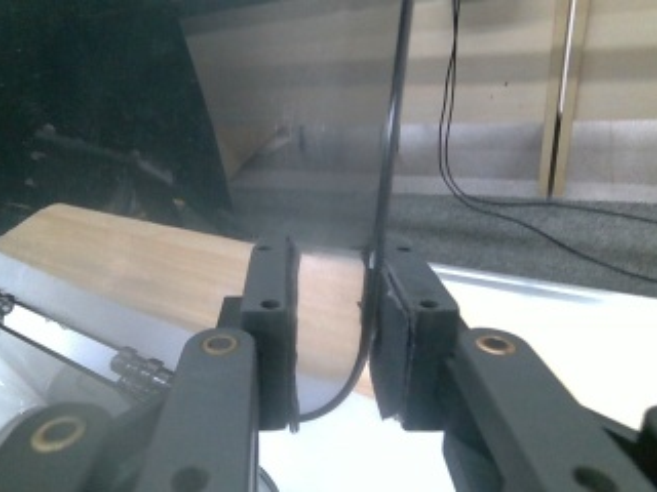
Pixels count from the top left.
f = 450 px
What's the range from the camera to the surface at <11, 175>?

approx. 18.6 cm

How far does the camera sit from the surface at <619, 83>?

approx. 108.8 cm

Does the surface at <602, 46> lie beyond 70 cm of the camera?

yep

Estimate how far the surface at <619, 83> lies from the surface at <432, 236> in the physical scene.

approx. 56.7 cm

